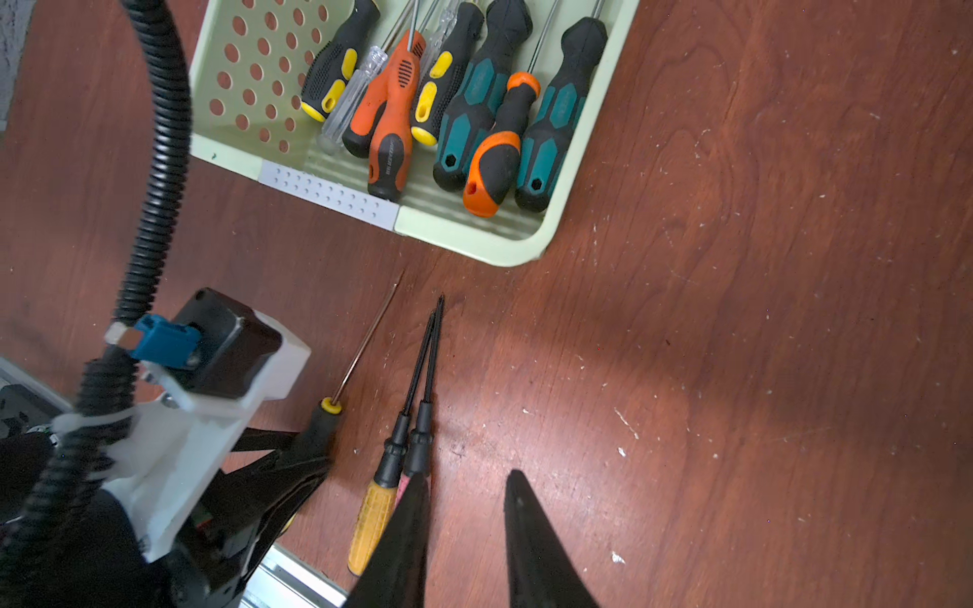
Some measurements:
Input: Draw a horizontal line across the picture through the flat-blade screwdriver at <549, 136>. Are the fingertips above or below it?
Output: below
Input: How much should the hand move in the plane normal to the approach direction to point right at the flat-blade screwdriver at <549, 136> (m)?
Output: 0.039 right; 0.080 up
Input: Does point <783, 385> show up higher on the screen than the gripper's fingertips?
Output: yes
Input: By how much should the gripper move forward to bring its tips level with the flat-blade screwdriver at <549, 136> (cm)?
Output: 14.1
